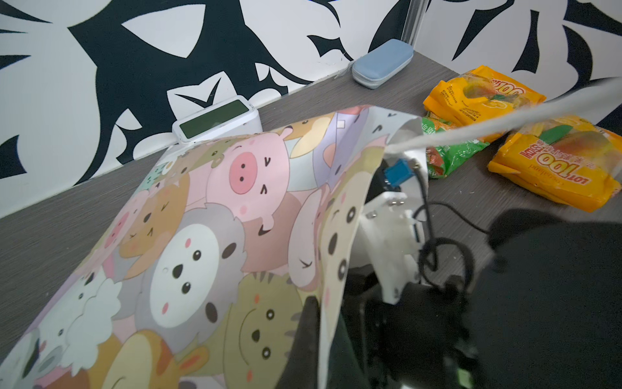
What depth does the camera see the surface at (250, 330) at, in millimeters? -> About 115 mm.
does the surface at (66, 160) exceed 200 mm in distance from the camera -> Yep
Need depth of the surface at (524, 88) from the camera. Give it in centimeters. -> Approximately 41.0 cm.
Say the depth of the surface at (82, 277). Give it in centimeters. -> 19.3 cm from the camera.
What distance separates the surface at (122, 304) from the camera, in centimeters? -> It's roughly 15.8 cm from the lens.
